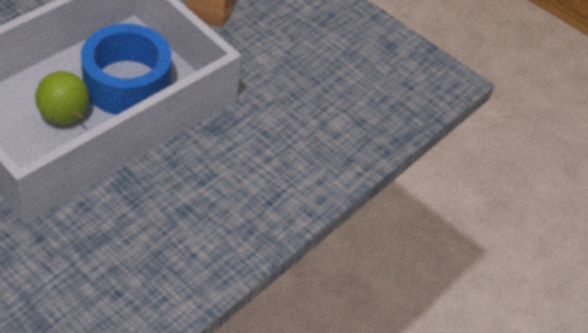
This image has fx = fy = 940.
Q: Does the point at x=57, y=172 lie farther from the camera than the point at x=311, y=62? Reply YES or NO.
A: NO
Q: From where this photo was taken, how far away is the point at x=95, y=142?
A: Estimated at 39 inches.
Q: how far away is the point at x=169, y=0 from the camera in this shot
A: Approximately 45 inches.
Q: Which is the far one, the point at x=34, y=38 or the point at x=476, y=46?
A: That would be the point at x=476, y=46.
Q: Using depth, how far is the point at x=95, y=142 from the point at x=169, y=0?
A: I get 9 inches.
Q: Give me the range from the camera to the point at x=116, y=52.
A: Somewhere near 45 inches.
